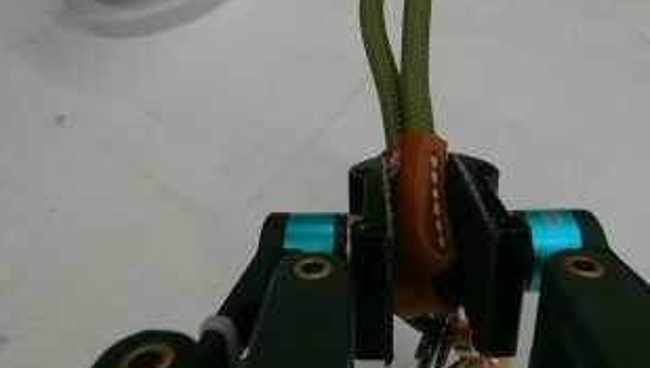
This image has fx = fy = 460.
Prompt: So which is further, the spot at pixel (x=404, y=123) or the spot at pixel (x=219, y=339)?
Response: The spot at pixel (x=404, y=123).

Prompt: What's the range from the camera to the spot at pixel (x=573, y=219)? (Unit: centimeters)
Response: 8.0 cm.

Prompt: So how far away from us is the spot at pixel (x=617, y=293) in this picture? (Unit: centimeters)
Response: 6.0 cm.

